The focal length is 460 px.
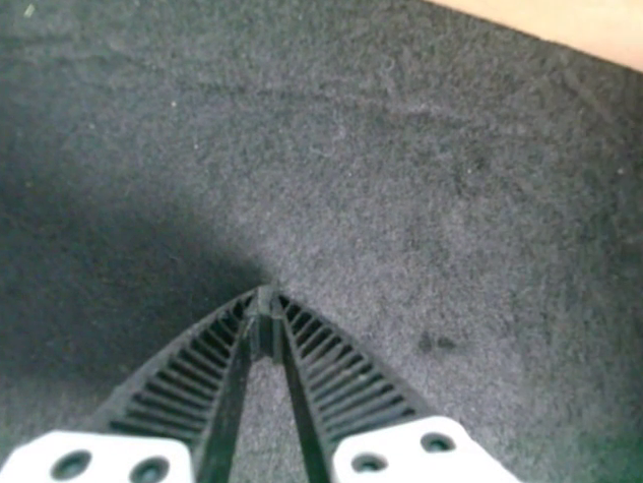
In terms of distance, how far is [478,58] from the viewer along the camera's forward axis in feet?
0.448

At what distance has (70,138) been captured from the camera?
0.114 metres

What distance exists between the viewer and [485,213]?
136 mm

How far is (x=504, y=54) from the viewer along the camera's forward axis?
138 mm

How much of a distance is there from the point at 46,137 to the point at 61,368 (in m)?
0.057

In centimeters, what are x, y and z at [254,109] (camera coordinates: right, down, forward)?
(-1.8, -3.5, 12.3)

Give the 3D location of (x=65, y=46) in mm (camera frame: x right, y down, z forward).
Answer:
(-64, -49, 114)

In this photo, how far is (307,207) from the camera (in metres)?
0.125

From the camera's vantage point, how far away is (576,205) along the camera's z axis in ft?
0.464

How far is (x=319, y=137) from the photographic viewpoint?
0.416ft

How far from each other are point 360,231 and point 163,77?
66 mm

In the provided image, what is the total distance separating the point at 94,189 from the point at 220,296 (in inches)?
1.63

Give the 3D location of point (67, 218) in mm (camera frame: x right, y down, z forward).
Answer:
(-63, -6, 113)

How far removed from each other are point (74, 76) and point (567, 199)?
0.141 metres

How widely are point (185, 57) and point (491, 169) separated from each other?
0.091 meters

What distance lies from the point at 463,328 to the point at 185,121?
0.313 feet

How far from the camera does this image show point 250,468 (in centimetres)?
12.2

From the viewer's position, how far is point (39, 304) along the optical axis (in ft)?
0.367
